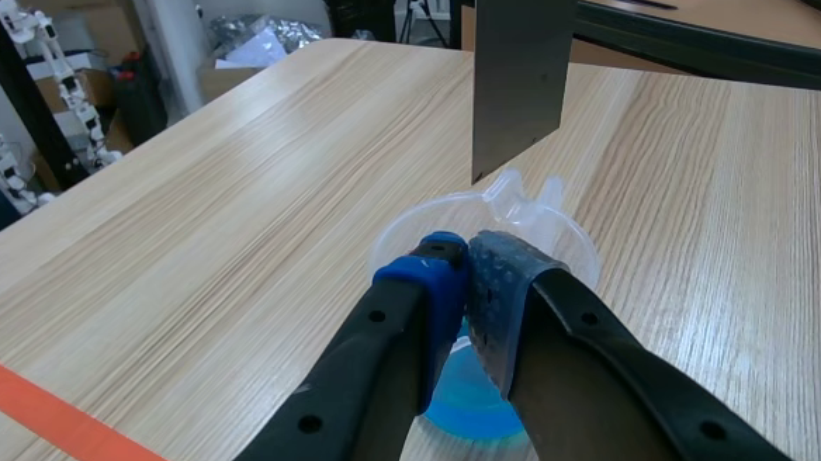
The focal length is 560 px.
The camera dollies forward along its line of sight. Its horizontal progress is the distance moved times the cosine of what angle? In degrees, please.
38
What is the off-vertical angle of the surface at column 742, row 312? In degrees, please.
90
